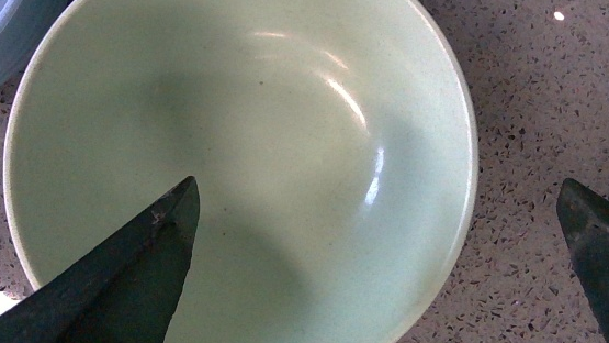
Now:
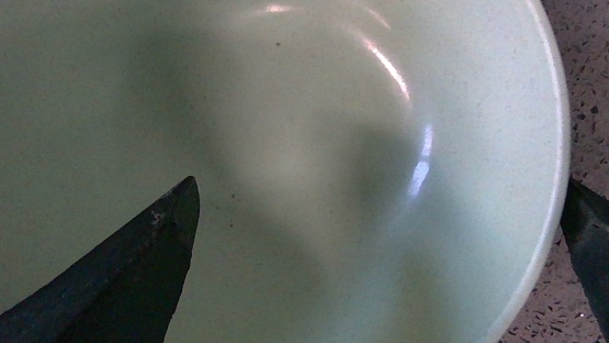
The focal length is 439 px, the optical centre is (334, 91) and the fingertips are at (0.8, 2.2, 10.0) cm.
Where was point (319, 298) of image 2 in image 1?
[298, 291]
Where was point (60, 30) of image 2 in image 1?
[89, 78]
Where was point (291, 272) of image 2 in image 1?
[275, 271]
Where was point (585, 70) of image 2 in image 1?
[513, 99]
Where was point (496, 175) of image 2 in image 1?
[432, 185]
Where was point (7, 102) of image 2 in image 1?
[48, 135]
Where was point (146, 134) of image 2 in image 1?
[153, 159]
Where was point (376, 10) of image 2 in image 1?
[340, 55]
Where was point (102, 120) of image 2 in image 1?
[118, 148]
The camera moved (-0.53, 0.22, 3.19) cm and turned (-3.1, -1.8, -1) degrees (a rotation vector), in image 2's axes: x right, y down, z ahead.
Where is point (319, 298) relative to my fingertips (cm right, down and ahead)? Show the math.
Match in image 1: (298, 291)
Lens distortion: small
Corrected for the turn = (298, 291) rotated by (3.1, 1.8, 1) degrees = (309, 262)
Disparity in y = 262 − 298 = -36 px
Pixels from centre = 262 − 91 = 171 px
Depth = (focal length × move down − pixels from centre × move ahead) / disparity = (439 × 0.22 − 171 × 3.19) / (-36) = (96.58 − 545.49) / (-36) = -448.91 / (-36) = 12.5 cm
Right of the camera = (x − centre x) × depth / focal length = (319 − 334) × 12.5 / 439 = -0.4 cm
Down from the camera = (y − centre y) × depth / focal length = (298 − 91) × 12.5 / 439 = 5.9 cm
From the fingertips = (right, down, depth) − fingertips = (-0.4, 5.9, 12.5) − (0.8, 2.2, 10.0) = (-1.2, 3.7, 2.5) cm
If I closed now, would that point be between the fingertips? no
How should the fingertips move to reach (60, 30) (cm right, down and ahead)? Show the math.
Match in image 1: (89, 78)
Lens distortion: small
Corrected for the turn = (89, 78) rotated by (3.1, 1.8, 1) degrees = (106, 50)
Disparity in x = 106 − 60 = 46 px
Pixels from centre = 106 − 334 = -228 px
Depth = (focal length × move right − pixels from centre × move ahead) / disparity = (439 × (-0.53) − (-228) × 3.19) / 46 = (-232.67 − (-727.32)) / 46 = 494.65 / 46 = 10.8 cm
Right of the camera = (x − centre x) × depth / focal length = (60 − 334) × 10.8 / 439 = -6.7 cm
Down from the camera = (y − centre y) × depth / focal length = (30 − 91) × 10.8 / 439 = -1.5 cm
From the fingertips = (right, down, depth) − fingertips = (-6.7, -1.5, 10.8) − (0.8, 2.2, 10.0) = (-7.5, -3.7, 0.8) cm
If I closed now, would that point be between the fingertips? no
